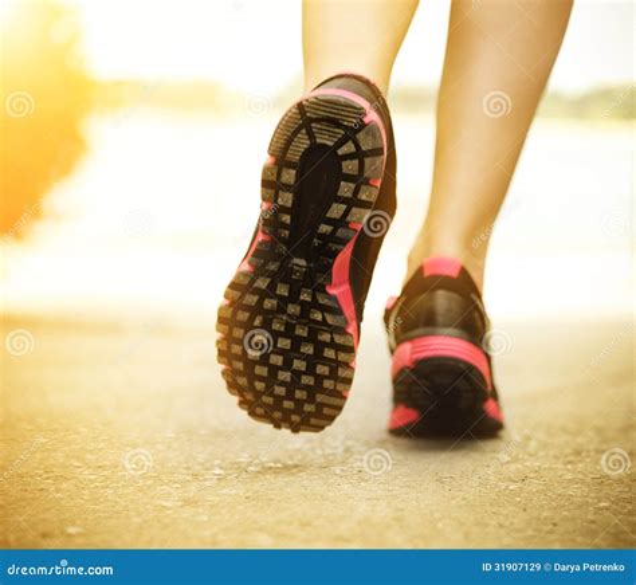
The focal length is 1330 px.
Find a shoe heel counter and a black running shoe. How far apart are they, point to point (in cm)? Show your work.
Shoe heel counter: pixel (440, 317), depth ≈ 101.4 cm
Black running shoe: pixel (311, 258), depth ≈ 91.4 cm
Difference across the image ≈ 10.6 cm
Depth difference = 101.4 - 91.4 = 10.0 cm
Total distance = sqrt(difference across the image^2 + depth difference^2) = sqrt(10.6^2 + 10.0^2) = 14.6 cm
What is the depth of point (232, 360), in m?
0.930
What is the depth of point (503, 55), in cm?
104.6
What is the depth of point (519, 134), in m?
1.052
